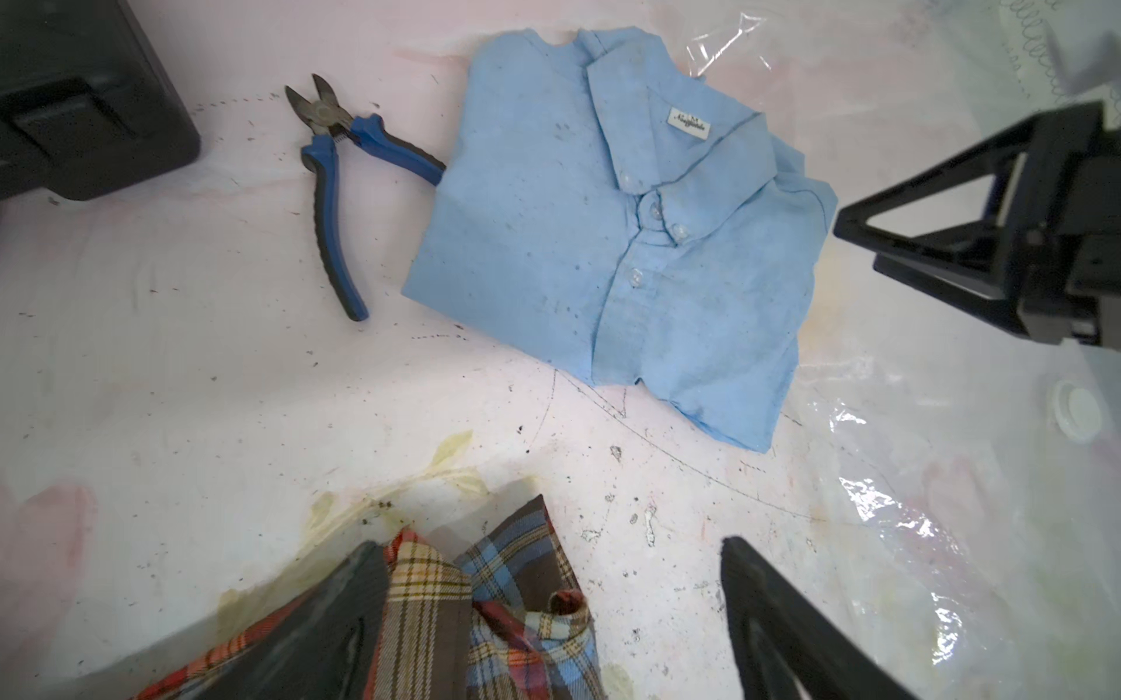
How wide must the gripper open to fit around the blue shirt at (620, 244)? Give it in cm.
25.3 cm
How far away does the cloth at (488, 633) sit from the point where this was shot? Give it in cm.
17.9 cm
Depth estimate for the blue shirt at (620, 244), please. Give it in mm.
265 mm
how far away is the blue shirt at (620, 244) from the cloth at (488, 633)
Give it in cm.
21.8 cm
